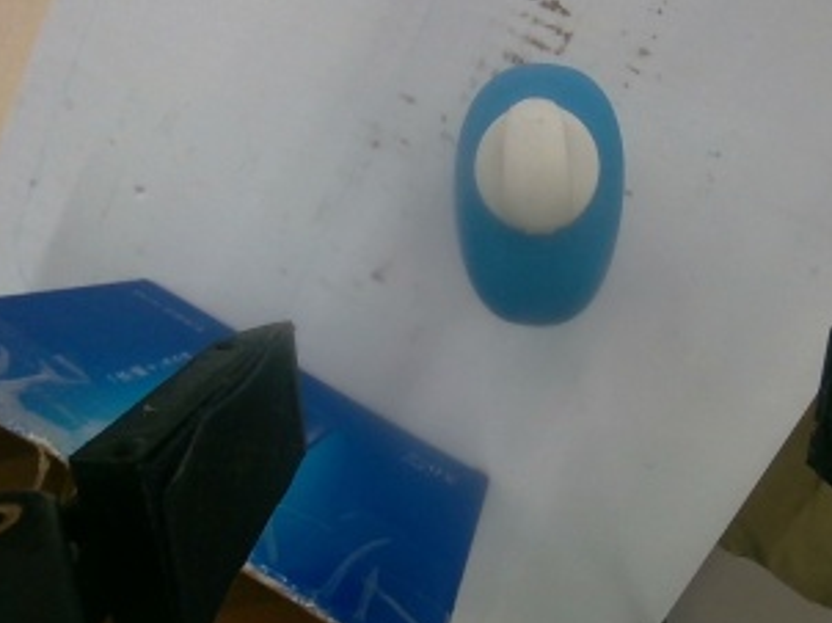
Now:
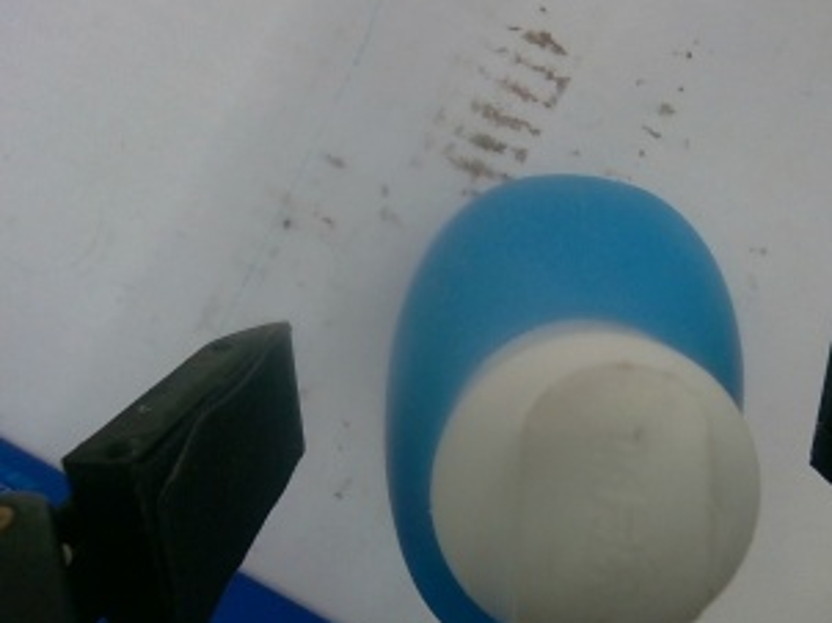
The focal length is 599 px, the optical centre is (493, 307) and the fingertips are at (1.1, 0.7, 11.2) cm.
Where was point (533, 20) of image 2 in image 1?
out of view
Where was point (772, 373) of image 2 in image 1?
[724, 245]
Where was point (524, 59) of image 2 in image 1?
[540, 20]
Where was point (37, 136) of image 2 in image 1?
[207, 89]
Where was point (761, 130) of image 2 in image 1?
[716, 65]
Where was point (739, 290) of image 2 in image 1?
[699, 182]
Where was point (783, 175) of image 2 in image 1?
[733, 98]
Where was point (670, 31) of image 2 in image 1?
out of view
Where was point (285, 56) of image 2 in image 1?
[373, 25]
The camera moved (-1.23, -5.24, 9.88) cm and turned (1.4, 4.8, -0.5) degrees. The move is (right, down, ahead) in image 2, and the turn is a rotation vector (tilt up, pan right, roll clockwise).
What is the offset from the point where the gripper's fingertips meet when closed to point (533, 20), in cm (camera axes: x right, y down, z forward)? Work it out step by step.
In image 1: out of view, so can't triangulate
Depth ≈ 23.2 cm
Right of the camera = (x − centre x) × depth ÷ focal length = (533 − 493) × 23.2 ÷ 599 = 1.5 cm
Down from the camera = (y − centre y) × depth ÷ focal length = (20 − 307) × 23.2 ÷ 599 = -11.1 cm
From the fingertips = (right, down, depth) − fingertips = (1.5, -11.1, 23.2) − (1.1, 0.7, 11.2) = (0.4, -11.8, 12.0) cm
Is that point where the fingertips would close? no
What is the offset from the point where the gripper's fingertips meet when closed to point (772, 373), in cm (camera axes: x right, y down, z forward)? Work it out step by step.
In image 1: (724, 245)
Lens distortion: small
With the camera's turn undone = (724, 245) rotated by (-1.4, -4.8, 0.5) degrees = (668, 263)
Shift in y = 263 − 373 = -110 px
Pixels from centre = 263 − 307 = -44 px
Depth = (focal length × move down − pixels from centre × move ahead) ÷ shift = (599 × (-5.24) − (-44) × 9.88) ÷ (-110) = (-3138.76 − (-434.72)) ÷ (-110) = -2704.04 ÷ (-110) = 24.6 cm
Right of the camera = (x − centre x) × depth ÷ focal length = (772 − 493) × 24.6 ÷ 599 = 11.5 cm
Down from the camera = (y − centre y) × depth ÷ focal length = (373 − 307) × 24.6 ÷ 599 = 2.7 cm
From the fingertips = (right, down, depth) − fingertips = (11.5, 2.7, 24.6) − (1.1, 0.7, 11.2) = (10.4, 2.0, 13.4) cm
Is that point where the fingertips would close? no
